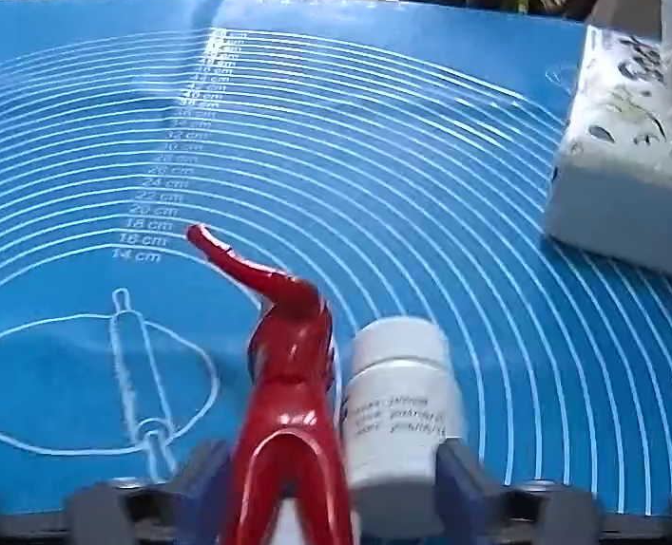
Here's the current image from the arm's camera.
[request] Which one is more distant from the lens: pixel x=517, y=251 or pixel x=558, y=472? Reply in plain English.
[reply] Comparing pixel x=517, y=251 with pixel x=558, y=472, the object at greater depth is pixel x=517, y=251.
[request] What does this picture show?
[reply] A glossy red figure-like object and a white bottle stand at the gripper's jaws over a blue mat printed with white curved lines, with a white patterned pack off to the right.
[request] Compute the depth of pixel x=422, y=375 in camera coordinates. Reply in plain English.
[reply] Pixel x=422, y=375 appears at a camera distance of 8.4 in.
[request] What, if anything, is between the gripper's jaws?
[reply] A glossy red object and a white capped bottle are between the jaws.
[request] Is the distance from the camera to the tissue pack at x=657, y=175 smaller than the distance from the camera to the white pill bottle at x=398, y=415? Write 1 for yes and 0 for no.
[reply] 0
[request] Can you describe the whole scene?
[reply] A blue mat marked with white arcs, centimetre labels and a rolling pin drawing covers most of the view. A shiny red figure-like object and a white bottle with printed text are side by side near the bottom, between dark gripper jaws. A white pack with a dark and greenish pattern sits at the upper right.
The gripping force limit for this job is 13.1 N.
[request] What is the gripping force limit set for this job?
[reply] The gripping force limit is 13.1 N.
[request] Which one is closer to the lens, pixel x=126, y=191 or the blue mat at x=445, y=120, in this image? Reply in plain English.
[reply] Looking at pixel x=126, y=191 and the blue mat at x=445, y=120, the camera sits closer to pixel x=126, y=191.
